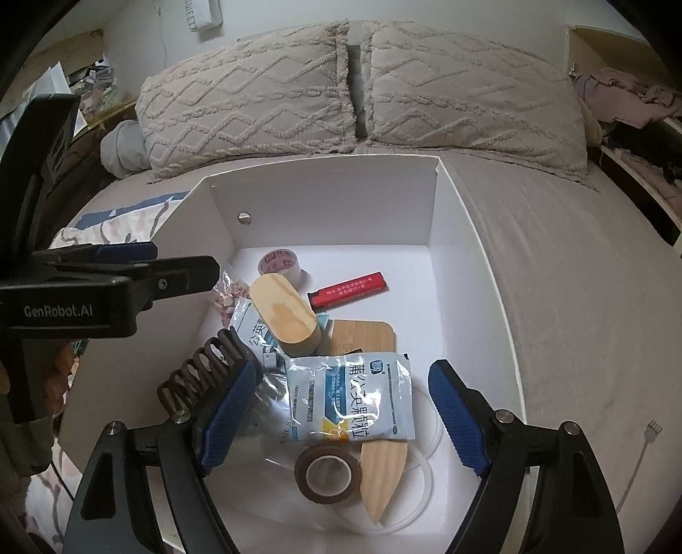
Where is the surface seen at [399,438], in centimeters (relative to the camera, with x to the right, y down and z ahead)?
(3.6, 9.2, 14.6)

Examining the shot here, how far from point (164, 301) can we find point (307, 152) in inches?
20.61

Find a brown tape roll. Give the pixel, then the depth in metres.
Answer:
(328, 473), 0.137 metres

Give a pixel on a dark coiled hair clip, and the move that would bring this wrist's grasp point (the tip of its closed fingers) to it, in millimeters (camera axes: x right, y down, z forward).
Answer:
(200, 375), offset (-111, 27, 45)

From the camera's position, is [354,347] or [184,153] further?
[184,153]

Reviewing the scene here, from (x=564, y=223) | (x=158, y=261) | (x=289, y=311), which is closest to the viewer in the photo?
(x=158, y=261)

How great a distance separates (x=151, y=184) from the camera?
0.613m

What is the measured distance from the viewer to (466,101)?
442mm

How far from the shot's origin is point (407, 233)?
0.952ft

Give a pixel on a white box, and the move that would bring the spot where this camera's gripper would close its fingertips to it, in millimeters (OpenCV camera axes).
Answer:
[473,272], offset (78, -49, 17)

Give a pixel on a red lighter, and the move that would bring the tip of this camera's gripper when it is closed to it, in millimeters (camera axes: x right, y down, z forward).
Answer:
(348, 291), offset (3, -39, 125)

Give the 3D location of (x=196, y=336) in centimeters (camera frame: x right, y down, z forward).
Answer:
(-15.8, 4.6, 25.0)

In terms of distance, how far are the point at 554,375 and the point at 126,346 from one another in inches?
15.33

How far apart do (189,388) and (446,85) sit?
0.708 m

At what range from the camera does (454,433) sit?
0.262 ft

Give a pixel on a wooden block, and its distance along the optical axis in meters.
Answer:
(284, 314), 0.212 meters

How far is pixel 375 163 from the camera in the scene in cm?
23.0

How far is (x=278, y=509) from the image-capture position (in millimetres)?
143

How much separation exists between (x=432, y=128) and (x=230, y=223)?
0.498 m

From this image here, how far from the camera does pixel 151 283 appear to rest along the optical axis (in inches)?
3.42

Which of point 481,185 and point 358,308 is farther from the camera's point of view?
point 481,185

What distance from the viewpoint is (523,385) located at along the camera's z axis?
7.64 inches
